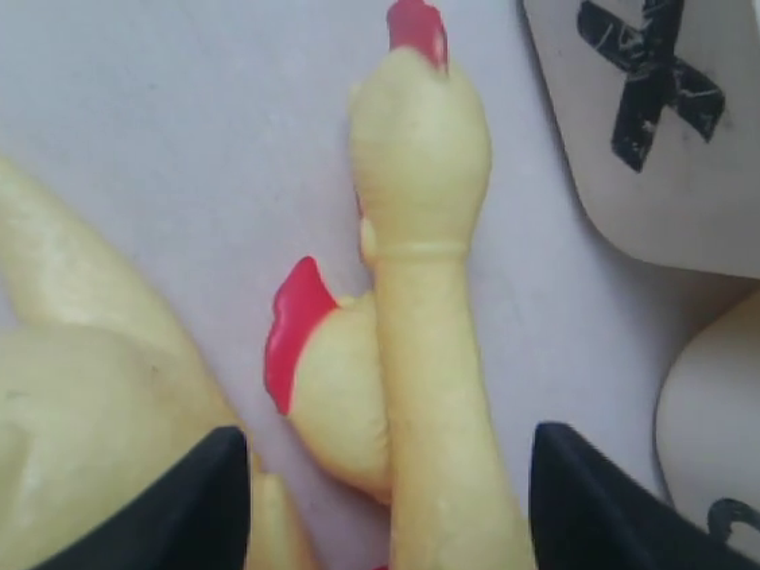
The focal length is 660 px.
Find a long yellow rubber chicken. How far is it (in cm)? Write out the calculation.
Position in the image: (373, 373)
Edge pixels: (267, 351), (472, 323)
Apparent size = √((472 - 267)² + (351 - 323)²) = 207 px
Physical size ≈ 5.8 cm
Distance from the camera = focal length × physical size / apparent size = 660 × 5.8 / 207 = 18.5 cm
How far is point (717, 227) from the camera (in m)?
0.197
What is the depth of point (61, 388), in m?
0.126
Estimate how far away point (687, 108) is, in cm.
18.4
